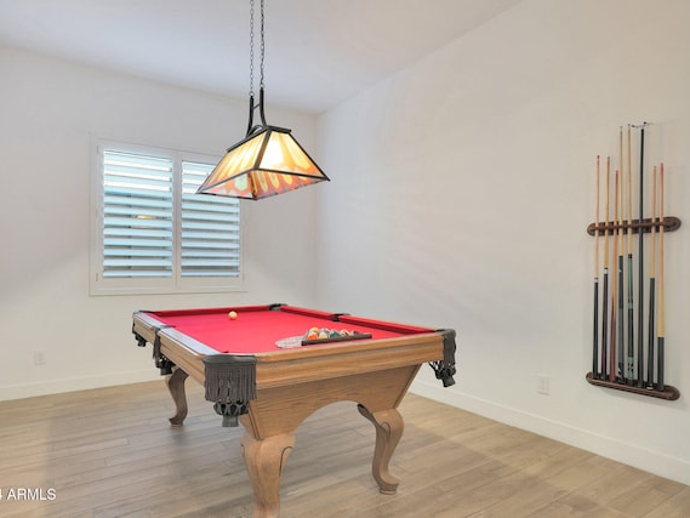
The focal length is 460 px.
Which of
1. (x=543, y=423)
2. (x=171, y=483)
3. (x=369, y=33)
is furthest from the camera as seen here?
(x=369, y=33)

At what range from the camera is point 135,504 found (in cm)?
219

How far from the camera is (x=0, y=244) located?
12.9 feet

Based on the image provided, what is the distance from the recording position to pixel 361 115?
490 centimetres

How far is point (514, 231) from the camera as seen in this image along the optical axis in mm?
3306

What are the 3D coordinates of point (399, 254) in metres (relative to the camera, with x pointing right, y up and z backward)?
(0.52, 0.05, -4.35)

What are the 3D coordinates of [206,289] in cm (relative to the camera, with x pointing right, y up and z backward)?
(-145, -32, -487)

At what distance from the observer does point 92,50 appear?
398cm

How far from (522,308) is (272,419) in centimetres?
209

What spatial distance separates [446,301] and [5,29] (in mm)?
4090

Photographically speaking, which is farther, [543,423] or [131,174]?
[131,174]

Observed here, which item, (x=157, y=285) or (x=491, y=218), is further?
(x=157, y=285)

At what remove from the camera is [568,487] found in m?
2.34

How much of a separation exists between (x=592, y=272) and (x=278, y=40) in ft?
9.67

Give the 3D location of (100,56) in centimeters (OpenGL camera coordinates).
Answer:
(-214, 178, -409)

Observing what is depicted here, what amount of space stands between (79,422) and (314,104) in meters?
3.86

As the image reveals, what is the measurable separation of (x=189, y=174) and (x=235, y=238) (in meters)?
0.82

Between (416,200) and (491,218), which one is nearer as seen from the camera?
(491,218)

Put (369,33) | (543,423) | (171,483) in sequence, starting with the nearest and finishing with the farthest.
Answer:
(171,483)
(543,423)
(369,33)

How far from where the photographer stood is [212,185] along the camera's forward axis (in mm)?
2700

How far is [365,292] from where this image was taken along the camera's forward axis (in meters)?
4.81

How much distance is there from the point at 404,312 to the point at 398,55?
2.30 metres

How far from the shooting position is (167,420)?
3.37 metres
